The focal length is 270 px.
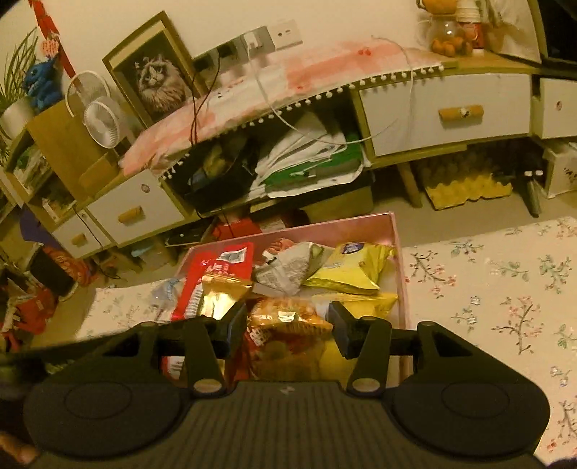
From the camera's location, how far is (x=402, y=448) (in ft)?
0.115

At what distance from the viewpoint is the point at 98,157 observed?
74.4 centimetres

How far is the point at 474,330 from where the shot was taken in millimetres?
171

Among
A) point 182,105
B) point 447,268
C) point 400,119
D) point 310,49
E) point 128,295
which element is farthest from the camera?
point 182,105

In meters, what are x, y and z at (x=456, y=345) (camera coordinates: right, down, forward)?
(0.054, 0.032, 0.069)

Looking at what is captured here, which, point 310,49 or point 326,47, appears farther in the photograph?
point 310,49

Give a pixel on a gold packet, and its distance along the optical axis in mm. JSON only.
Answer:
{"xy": [220, 292], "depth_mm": 215}

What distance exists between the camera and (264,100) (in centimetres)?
52.0

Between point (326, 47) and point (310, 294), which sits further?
point (326, 47)

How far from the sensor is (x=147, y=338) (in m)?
0.074

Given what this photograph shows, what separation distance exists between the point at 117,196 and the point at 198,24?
1.954ft

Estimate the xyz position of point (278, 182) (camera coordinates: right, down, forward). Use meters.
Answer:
(-0.018, -0.142, 0.602)

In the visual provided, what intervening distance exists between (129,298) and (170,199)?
0.397m

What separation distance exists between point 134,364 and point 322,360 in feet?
0.421

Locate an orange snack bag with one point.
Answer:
(288, 317)

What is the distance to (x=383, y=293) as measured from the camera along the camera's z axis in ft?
0.650

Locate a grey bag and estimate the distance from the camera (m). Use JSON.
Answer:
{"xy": [288, 270], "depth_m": 0.236}

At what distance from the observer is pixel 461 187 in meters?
0.654

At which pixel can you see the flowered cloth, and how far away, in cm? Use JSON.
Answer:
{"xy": [498, 288], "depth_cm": 18.3}

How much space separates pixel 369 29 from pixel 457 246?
0.710 m

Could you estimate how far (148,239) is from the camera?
2.938ft
